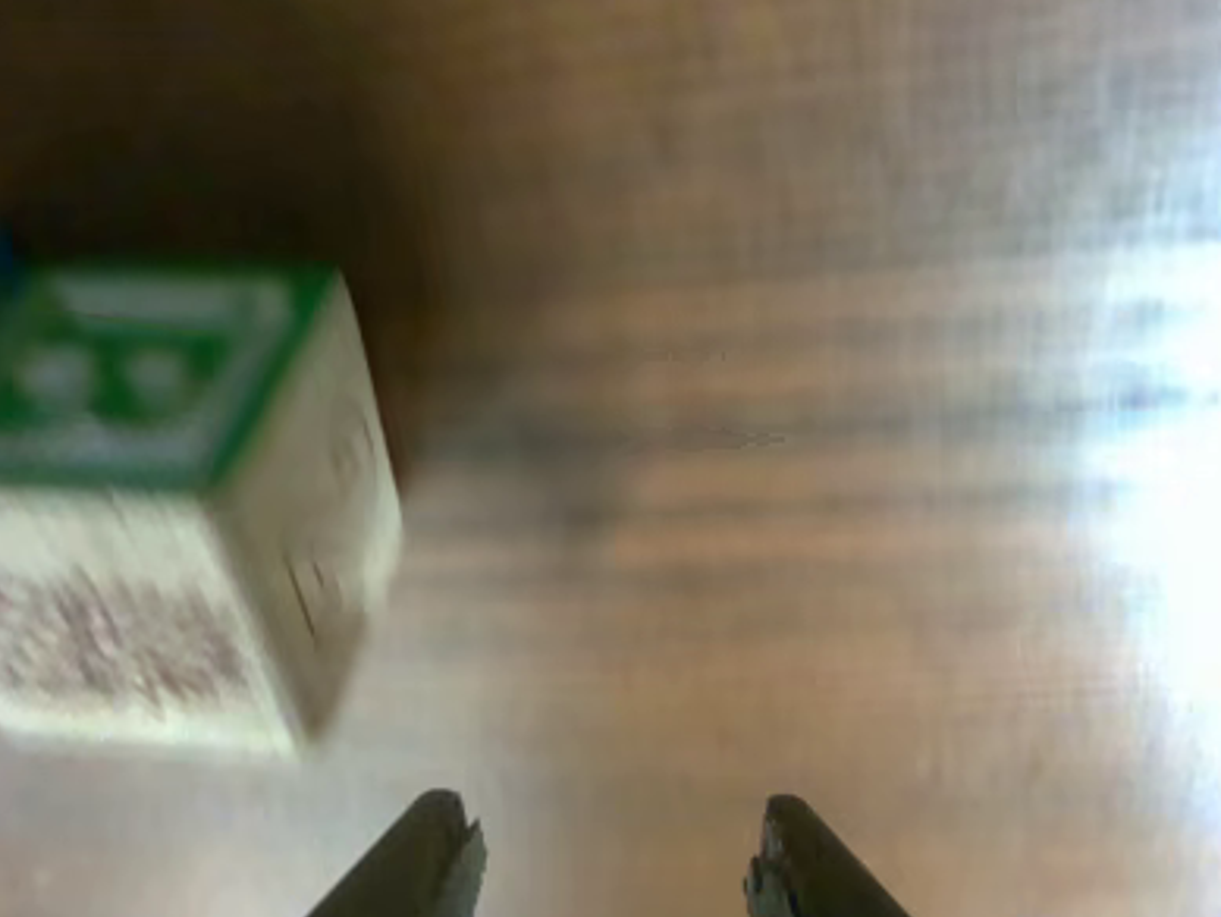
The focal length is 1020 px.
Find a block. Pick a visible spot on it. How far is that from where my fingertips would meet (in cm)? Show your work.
Where the fingertips would meet: pixel (604, 845), depth ~ 9.5 cm
Block: pixel (108, 478), depth ~ 6.8 cm
Ahead = object depth - fingertip depth = 6.8 - 9.5 = -2.7 cm
Right of the fingertips ~ -3.3 cm
Down from the fingertips ~ -3.4 cm
Distance = sqrt(ahead**2 + right**2 + down**2) = sqrt((-2.7)**2 + (-3.3)**2 + (-3.4)**2) = 5.5 cm
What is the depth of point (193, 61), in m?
0.077
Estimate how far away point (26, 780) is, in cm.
15.0
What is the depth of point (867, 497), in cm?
9.9
